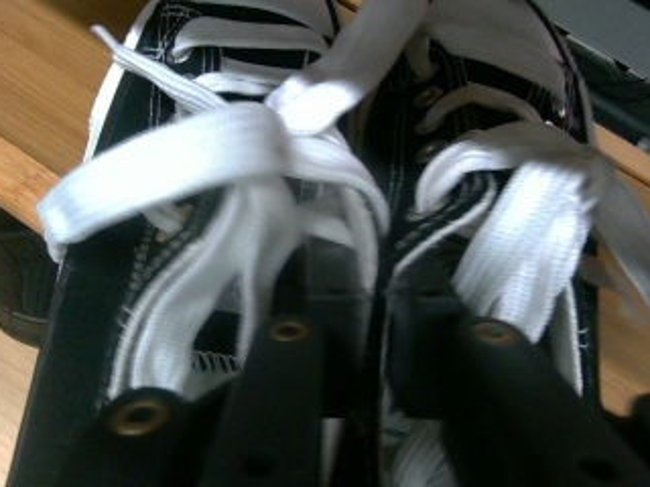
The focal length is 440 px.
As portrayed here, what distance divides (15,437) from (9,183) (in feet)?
0.679

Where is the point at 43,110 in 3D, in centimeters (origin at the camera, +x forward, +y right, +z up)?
(18.4, -11.9, 5.6)

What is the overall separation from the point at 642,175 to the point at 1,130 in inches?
12.66

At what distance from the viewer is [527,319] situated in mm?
86

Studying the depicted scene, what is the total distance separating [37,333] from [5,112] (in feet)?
0.497

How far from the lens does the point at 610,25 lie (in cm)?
132.0

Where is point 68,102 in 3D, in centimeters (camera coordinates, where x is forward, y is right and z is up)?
(18.9, -11.2, 6.1)

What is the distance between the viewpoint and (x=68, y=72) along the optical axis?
19.7 cm

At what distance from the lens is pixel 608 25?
1.323m

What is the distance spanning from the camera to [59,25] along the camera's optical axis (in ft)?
0.685

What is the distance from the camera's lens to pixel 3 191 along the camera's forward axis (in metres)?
0.159

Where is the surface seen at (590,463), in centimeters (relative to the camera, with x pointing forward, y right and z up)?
(4.7, 2.8, -2.4)

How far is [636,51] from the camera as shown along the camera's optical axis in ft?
4.319

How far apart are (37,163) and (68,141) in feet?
0.060

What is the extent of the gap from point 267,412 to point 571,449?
0.035 metres

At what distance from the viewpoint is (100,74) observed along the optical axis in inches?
7.91

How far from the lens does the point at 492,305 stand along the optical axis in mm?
87
